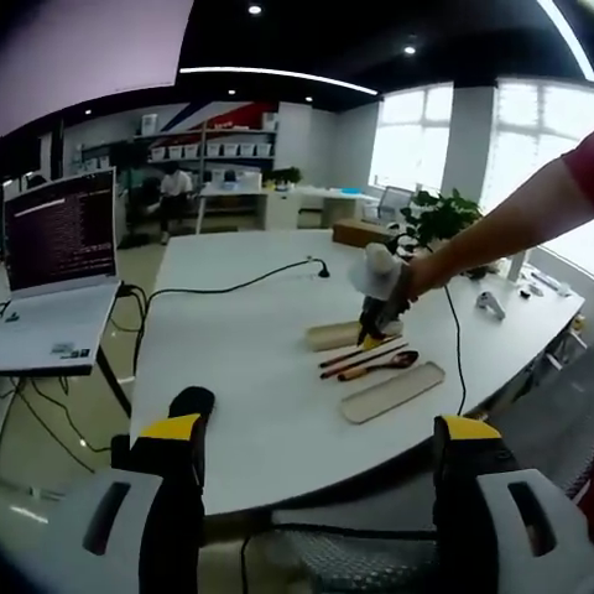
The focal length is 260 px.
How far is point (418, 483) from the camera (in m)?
0.290
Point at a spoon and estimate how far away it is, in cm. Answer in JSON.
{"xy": [404, 359], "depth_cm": 52.2}
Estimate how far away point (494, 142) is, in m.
2.244
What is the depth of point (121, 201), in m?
2.816
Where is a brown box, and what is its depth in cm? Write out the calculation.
Pixel: (352, 232)
Edges: (332, 228), (387, 240)
Size in pixels = √((387 − 332)² + (240 − 228)²) = 56 px
Physical size ≈ 26.4 cm
Depth = focal length × physical size ÷ size in pixels = 260 × 26.4 ÷ 56 = 122.6 cm
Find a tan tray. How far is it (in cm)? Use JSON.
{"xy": [365, 405], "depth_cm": 41.0}
